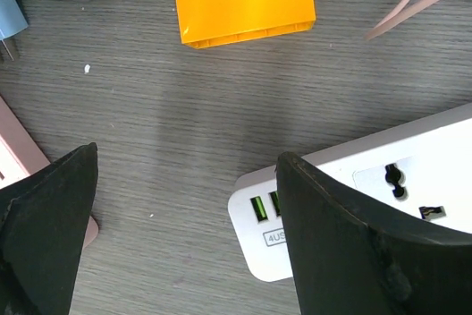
- how far till the fingertips are even with the white power strip @ (468, 167)
Roughly is fine. Spell it out.
- six millimetres
- How far in the gripper's pointing direction does the orange block @ (229, 12) lie beyond the fingertips? Roughly is fine. Spell it out.
- seventy-two millimetres
- Measure the sideways offset of the white power strip @ (468, 167) from the jaws. Roughly is fine. Spell it out.
- one hundred twenty-two millimetres right
- I need to line up with the orange block @ (229, 12). How far sideways? Roughly is fine. Spell it out.
- twenty millimetres right
